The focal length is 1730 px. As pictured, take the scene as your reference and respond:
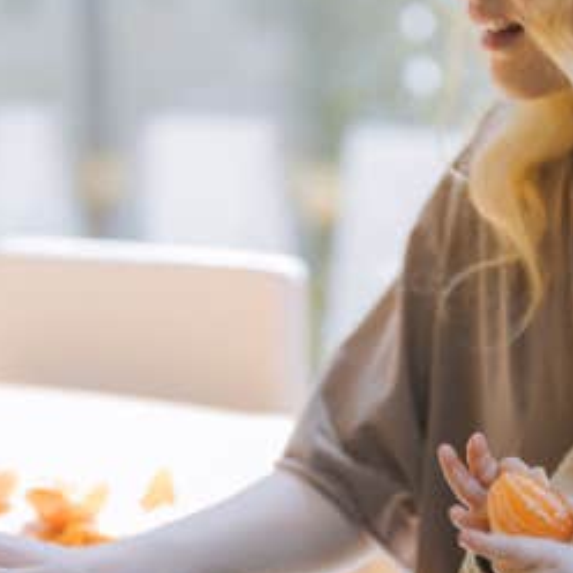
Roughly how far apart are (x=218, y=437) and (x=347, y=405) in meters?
0.41

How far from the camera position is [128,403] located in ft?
6.87

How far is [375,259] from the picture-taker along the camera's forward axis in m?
3.37

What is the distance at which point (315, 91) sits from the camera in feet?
11.2

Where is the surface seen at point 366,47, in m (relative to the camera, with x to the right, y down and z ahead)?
(0.15, -0.46, 3.35)

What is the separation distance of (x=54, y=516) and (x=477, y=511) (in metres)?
0.53

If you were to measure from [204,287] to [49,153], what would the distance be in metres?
1.50

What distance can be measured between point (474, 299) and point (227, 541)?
327 mm

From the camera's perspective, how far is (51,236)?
12.1ft

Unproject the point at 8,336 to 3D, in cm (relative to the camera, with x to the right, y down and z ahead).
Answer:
(-38, 7, 236)

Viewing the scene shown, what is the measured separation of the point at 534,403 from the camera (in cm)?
147

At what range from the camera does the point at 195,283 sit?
2.25 m

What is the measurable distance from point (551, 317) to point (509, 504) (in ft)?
1.45

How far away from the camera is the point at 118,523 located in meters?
1.56

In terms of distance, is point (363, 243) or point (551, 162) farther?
point (363, 243)

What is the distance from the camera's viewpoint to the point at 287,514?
145 centimetres

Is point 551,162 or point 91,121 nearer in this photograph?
point 551,162

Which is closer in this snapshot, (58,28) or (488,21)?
(488,21)

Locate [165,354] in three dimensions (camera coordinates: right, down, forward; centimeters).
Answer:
(-16, 9, 227)

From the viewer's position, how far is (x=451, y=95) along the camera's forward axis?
172cm

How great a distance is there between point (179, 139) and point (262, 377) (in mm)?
1429
